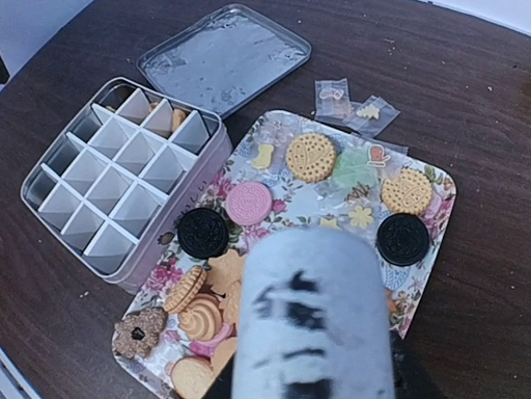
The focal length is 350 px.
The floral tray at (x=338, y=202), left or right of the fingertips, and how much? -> right: 1.7 centimeters
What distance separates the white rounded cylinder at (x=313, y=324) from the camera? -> about 6.6 centimeters
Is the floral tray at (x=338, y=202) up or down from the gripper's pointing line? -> down
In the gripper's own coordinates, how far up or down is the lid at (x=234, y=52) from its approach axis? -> up: 3.7 centimeters
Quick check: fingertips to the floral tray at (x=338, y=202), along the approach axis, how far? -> about 21.5 centimeters
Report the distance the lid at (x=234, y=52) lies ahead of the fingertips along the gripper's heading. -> about 40.8 centimeters
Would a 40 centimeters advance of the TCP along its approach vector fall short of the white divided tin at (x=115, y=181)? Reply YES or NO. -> NO
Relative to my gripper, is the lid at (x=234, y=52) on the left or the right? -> left
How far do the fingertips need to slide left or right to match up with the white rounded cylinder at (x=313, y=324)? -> left: 0.2 centimeters
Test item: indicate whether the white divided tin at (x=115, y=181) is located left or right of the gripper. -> left
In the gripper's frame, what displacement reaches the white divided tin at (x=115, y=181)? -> left: 19.8 centimeters; down: 5.5 centimeters; forward: 20.6 centimeters
